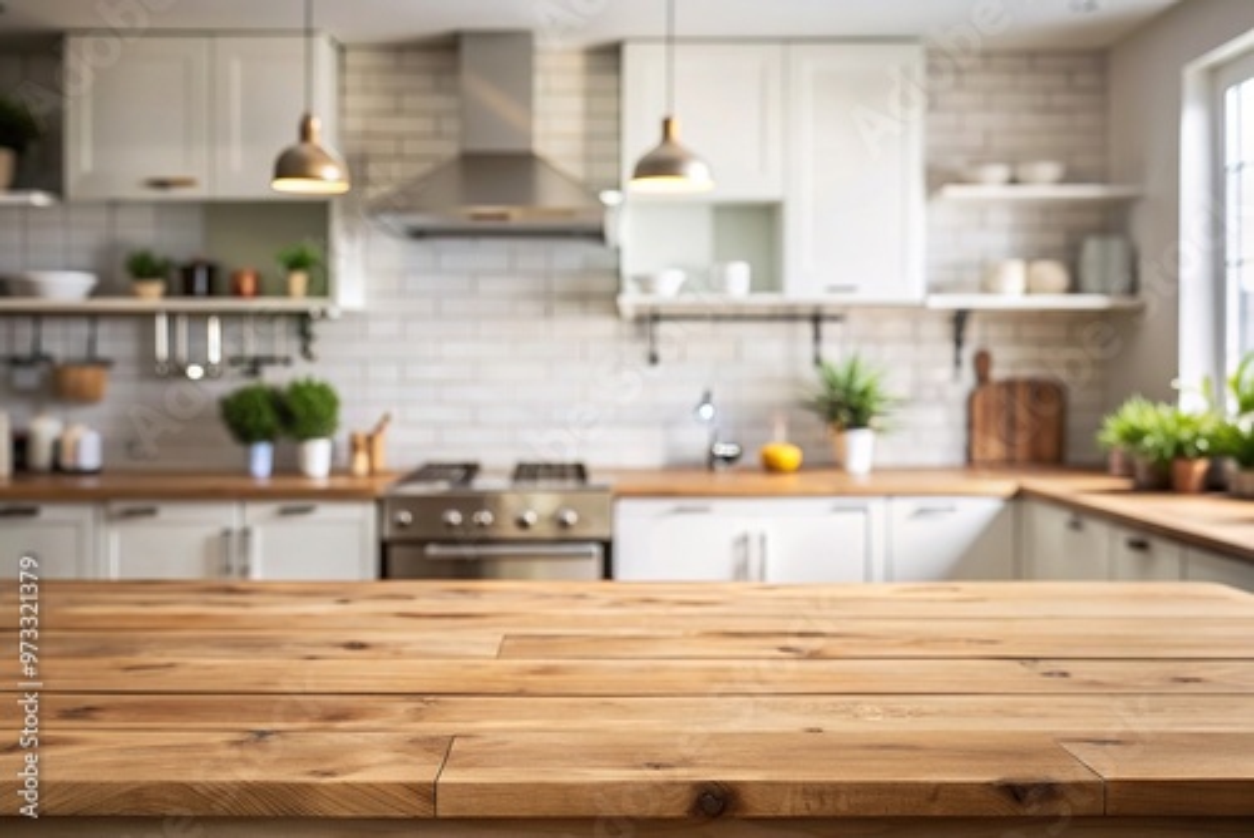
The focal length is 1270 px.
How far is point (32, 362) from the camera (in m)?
5.129
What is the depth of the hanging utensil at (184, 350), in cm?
514.5
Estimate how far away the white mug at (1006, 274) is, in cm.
494.9
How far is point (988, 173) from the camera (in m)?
4.949
